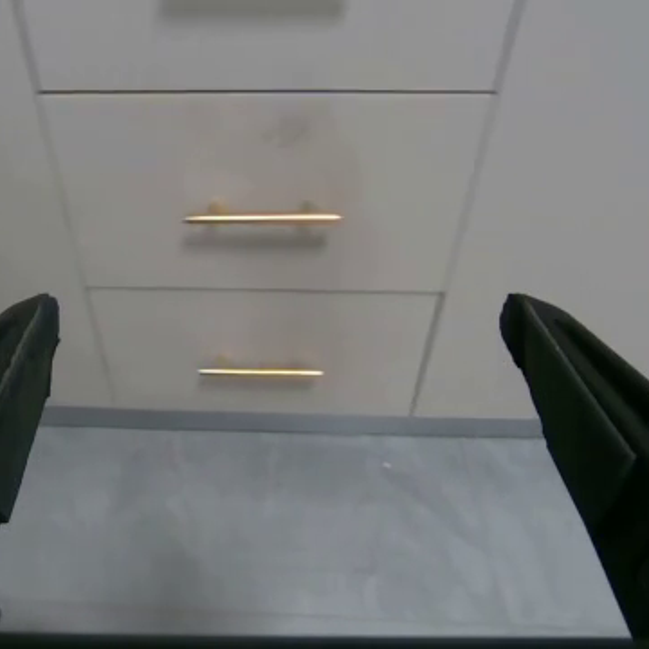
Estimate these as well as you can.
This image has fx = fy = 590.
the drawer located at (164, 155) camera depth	0.58 meters
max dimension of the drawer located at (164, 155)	0.41 meters
